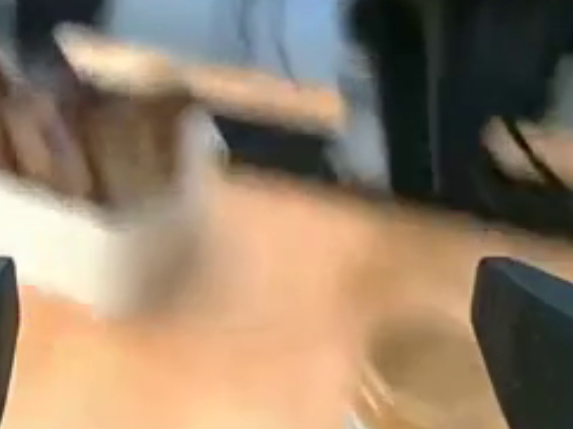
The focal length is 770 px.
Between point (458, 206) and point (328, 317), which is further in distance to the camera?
point (458, 206)

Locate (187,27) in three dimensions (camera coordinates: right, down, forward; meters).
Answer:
(-0.394, -0.736, 2.946)

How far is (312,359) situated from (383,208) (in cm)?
18.2

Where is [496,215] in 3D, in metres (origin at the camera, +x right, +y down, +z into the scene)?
(0.155, 0.000, 0.608)

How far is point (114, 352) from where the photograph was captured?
17.70 inches

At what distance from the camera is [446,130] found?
25.8 centimetres

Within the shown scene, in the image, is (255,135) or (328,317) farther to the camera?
(255,135)

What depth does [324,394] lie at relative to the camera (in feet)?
1.476

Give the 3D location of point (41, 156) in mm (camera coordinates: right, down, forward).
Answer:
(-150, -35, 450)

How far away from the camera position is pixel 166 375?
0.441m

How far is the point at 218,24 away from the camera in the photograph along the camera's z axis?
9.862 feet

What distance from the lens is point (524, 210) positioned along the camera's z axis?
60.4cm

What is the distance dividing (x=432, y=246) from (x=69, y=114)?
28.6cm

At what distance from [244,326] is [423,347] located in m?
0.177

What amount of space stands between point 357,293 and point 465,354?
7.90 inches

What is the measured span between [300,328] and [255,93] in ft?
1.026

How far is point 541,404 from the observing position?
97 millimetres

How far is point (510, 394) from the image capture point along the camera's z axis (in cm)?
10.3

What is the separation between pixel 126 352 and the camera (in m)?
0.451
